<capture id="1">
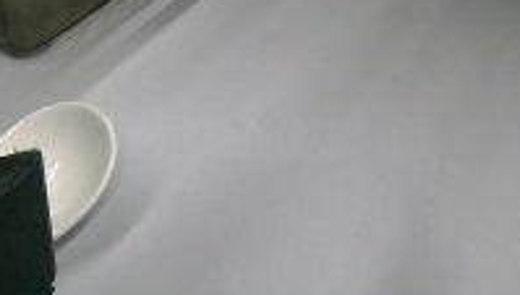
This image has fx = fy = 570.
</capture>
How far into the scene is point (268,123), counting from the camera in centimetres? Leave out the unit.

21.7

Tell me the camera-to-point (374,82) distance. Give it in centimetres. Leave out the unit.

23.6

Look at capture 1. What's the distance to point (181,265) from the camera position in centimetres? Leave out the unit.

17.4

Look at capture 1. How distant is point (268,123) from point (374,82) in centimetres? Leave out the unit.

5.3

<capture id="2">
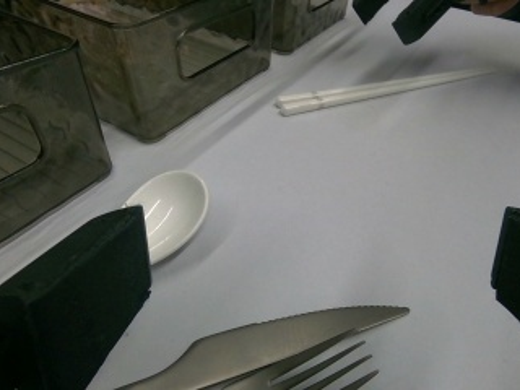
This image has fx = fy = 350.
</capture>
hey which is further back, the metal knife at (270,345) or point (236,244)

point (236,244)

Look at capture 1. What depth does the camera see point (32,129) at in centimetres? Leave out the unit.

18.7

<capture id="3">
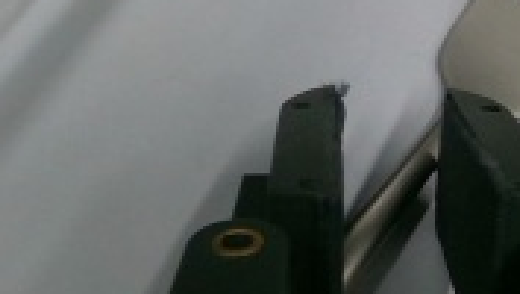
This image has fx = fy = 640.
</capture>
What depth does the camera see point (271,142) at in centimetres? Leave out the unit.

11.8

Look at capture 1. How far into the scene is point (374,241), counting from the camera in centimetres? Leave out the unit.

18.3

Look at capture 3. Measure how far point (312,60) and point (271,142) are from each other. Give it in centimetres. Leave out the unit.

1.9

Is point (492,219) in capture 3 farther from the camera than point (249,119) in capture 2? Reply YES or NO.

NO.

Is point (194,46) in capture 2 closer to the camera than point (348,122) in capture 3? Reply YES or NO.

NO.

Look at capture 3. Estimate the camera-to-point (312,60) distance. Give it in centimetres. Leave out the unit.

12.4

